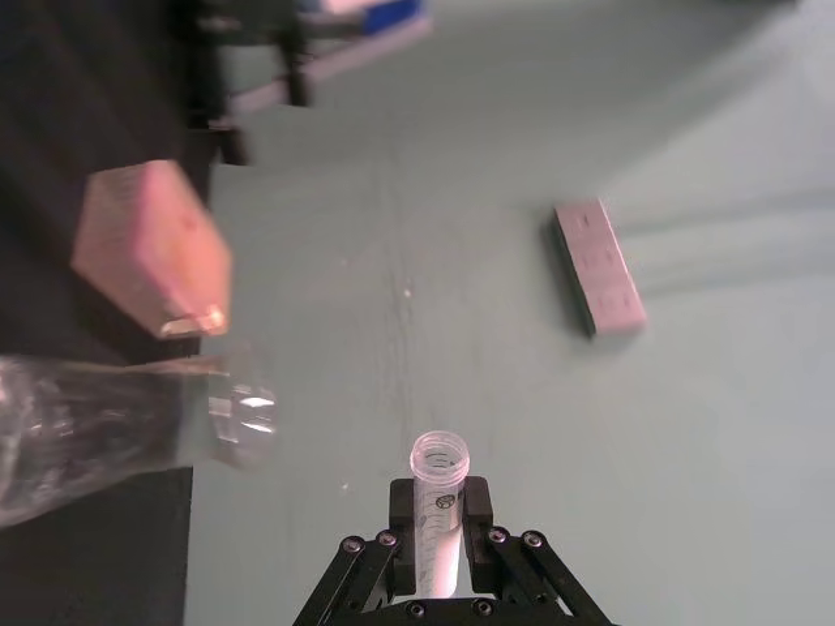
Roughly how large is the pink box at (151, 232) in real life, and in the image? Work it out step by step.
Actual size: about 12.6 cm
Opposite edges: (151, 162), (151, 333)
Size in the image = 333 - 162 = 171 px
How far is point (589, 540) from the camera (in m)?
0.709
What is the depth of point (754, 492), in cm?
72.1
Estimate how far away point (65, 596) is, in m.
0.273
